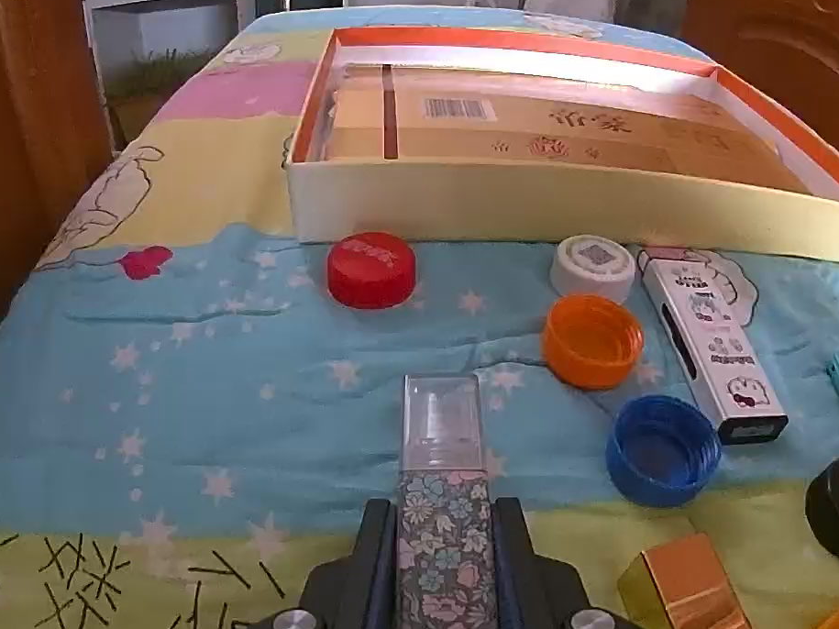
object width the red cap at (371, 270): 0.029 metres.
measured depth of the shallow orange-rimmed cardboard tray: 0.256 metres.
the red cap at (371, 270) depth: 0.178 metres.
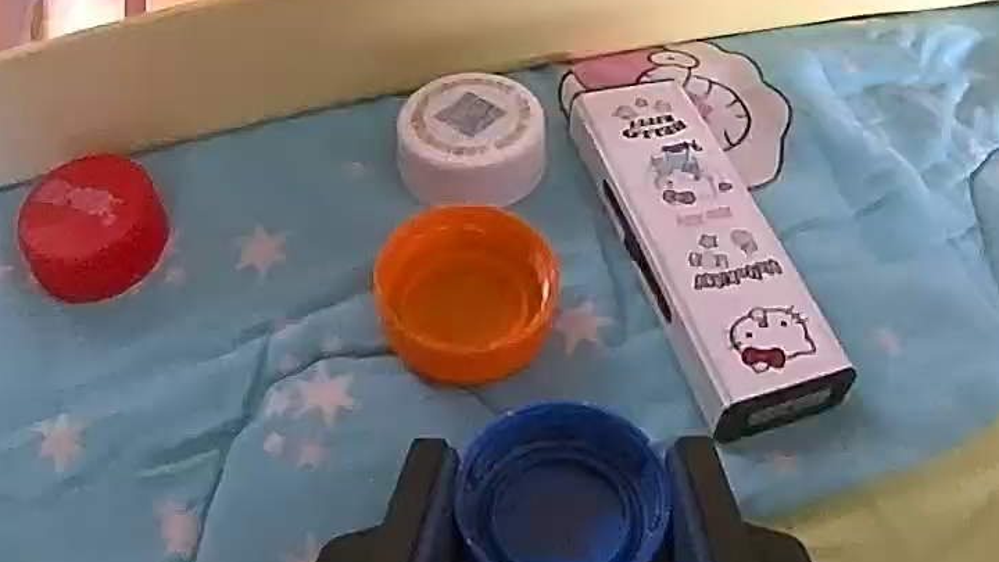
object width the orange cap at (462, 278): 0.030 metres.
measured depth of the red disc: 0.140 metres.
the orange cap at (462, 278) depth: 0.143 metres.
